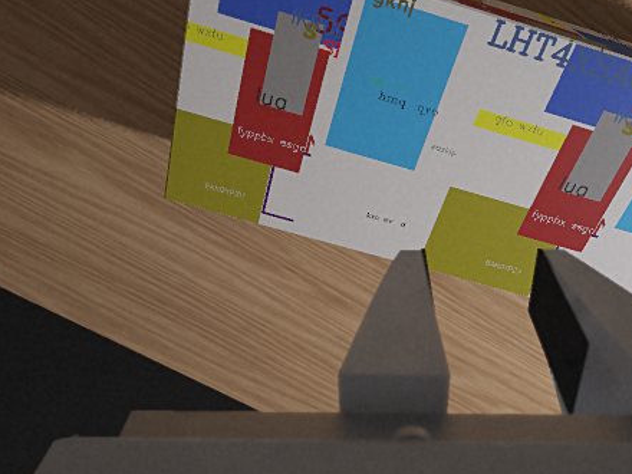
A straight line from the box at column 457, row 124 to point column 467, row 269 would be 6.5 cm long.
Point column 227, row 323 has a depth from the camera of 33.1 cm.
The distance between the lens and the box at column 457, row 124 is 19.8 cm.
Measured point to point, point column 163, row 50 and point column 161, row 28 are 1.0 cm apart.
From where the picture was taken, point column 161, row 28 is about 24.5 cm away.
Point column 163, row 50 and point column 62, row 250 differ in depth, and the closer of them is point column 163, row 50.
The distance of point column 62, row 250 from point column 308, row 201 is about 16.6 cm.
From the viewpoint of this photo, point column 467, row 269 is 23.0 cm away.
